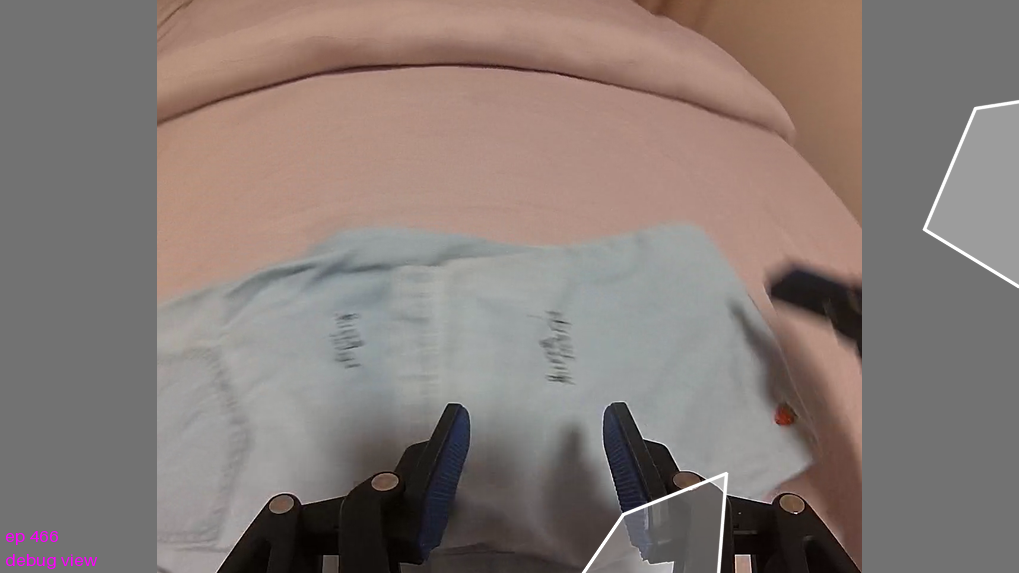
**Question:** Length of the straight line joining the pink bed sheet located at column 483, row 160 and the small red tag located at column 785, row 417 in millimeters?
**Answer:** Around 276 mm

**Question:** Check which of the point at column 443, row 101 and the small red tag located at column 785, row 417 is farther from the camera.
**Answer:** The point at column 443, row 101

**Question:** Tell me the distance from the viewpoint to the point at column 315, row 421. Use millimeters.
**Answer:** Around 133 mm

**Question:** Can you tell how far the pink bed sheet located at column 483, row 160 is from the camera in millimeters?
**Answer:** Around 264 mm

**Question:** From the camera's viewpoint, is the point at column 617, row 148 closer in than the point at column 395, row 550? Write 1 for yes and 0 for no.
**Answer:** 0

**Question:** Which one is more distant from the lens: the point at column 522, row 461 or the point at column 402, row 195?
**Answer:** The point at column 402, row 195

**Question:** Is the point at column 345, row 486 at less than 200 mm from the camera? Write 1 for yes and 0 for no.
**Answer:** 1

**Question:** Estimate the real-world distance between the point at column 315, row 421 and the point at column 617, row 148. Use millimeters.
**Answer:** Around 320 mm

